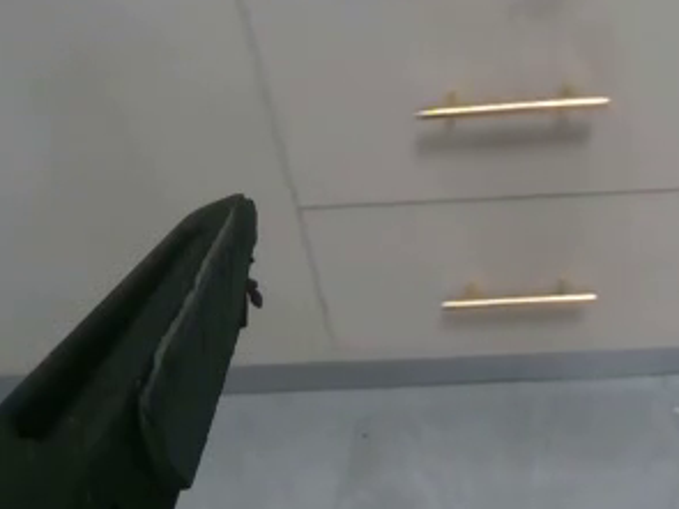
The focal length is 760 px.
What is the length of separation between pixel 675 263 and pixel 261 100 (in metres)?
0.462

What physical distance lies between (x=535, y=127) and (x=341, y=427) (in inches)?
16.53

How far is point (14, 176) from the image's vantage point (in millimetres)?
811

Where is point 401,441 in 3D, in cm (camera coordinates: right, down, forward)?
(7.2, 21.0, 85.8)

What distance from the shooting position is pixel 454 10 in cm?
60.4

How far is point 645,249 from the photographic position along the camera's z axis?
2.490 feet

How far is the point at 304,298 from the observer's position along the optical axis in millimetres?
891

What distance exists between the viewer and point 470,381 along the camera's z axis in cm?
90.1

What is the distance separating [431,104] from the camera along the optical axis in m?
0.671

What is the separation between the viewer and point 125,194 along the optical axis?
80.8 centimetres

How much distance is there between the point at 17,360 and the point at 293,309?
0.377m

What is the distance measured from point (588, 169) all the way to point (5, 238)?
615mm

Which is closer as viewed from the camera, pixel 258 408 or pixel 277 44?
pixel 277 44

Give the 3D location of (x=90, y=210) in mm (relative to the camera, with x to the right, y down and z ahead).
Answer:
(-247, -46, 832)

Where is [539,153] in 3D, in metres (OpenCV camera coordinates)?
(0.189, -0.096, 0.690)

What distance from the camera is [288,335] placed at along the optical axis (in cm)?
94.9

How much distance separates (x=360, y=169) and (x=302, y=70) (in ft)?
0.381

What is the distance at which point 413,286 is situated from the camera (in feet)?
2.790

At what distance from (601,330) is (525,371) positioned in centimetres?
10.5
